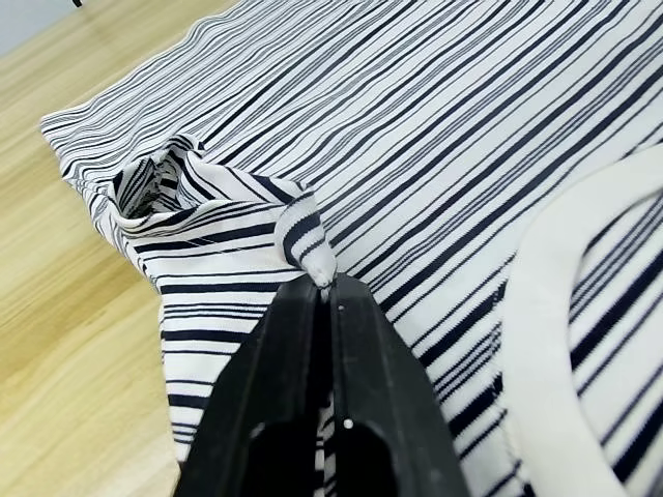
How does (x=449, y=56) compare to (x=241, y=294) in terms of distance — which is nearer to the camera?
(x=241, y=294)

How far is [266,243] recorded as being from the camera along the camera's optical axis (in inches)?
4.35

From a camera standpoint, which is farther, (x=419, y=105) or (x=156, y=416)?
(x=419, y=105)

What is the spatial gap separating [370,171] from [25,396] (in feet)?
0.57

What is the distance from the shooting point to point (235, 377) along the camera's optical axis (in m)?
0.06

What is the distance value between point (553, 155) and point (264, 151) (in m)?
0.13

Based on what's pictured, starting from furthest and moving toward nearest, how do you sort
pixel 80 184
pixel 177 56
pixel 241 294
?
1. pixel 177 56
2. pixel 80 184
3. pixel 241 294

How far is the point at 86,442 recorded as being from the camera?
11.0 cm

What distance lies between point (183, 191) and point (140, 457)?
11.1cm

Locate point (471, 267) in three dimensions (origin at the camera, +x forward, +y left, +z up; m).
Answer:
(0.103, -0.046, -0.001)

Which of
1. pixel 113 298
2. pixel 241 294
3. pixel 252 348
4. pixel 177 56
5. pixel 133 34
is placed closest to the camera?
pixel 252 348

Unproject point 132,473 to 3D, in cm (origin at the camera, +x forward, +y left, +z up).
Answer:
(10.0, 6.4, -6.7)

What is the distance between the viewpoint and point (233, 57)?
0.814 ft

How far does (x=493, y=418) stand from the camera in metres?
0.08

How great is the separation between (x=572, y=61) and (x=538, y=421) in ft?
0.51

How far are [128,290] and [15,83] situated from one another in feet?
1.72

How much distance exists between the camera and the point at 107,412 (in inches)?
4.48

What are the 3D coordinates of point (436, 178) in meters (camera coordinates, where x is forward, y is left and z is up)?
(0.127, -0.042, 0.035)

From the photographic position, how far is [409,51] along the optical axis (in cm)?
18.1

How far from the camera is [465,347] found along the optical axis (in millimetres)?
92

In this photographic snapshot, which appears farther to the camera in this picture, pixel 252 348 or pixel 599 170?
pixel 599 170

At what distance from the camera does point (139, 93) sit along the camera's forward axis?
26.2 centimetres

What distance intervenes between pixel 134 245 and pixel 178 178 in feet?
0.15
